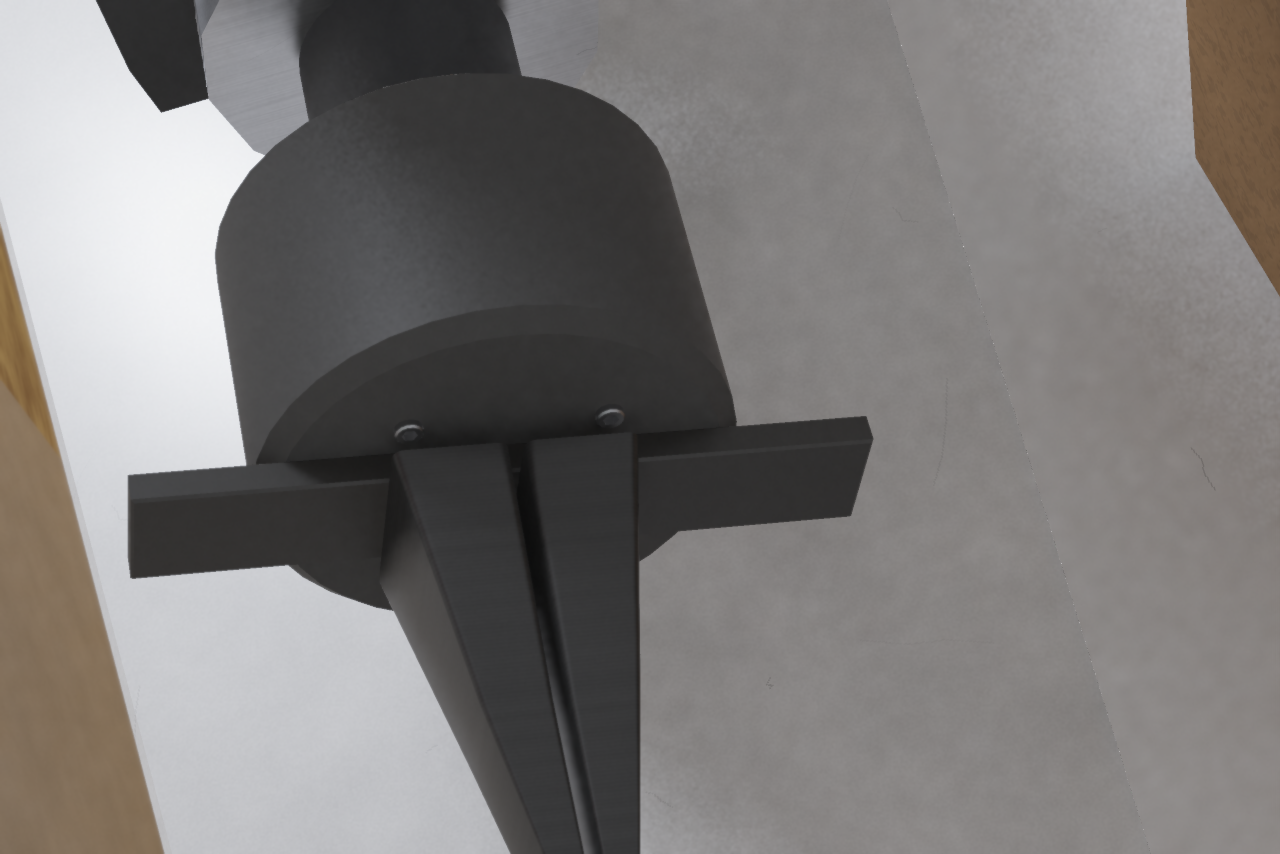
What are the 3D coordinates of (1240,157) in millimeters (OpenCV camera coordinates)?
(127, -57, 668)

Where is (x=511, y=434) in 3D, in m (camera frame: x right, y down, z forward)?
(-0.021, 0.001, 0.526)

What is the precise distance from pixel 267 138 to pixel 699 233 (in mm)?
141

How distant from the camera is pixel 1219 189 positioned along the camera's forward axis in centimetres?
69.8

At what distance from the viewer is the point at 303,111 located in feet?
1.998

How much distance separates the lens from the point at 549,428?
1.729 feet

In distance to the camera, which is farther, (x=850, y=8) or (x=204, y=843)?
(x=850, y=8)

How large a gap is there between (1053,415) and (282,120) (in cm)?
18.4

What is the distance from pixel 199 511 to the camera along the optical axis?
516 millimetres

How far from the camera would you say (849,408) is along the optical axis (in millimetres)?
695

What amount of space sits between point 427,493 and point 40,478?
46.01 inches

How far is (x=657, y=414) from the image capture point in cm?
53.0

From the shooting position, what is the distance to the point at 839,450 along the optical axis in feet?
1.765

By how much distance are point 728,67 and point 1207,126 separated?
0.120 meters

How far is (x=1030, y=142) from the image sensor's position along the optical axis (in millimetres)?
718

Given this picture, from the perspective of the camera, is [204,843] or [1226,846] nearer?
[1226,846]

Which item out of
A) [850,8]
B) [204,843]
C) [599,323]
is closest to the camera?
[599,323]

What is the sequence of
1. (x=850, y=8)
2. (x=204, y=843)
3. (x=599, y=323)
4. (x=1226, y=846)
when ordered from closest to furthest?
(x=599, y=323) < (x=1226, y=846) < (x=204, y=843) < (x=850, y=8)

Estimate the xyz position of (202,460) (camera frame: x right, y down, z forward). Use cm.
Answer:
(-10.0, 0.8, 72.0)

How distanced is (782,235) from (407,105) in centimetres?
20.0

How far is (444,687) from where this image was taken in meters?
0.514

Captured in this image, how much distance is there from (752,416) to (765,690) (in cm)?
6.6
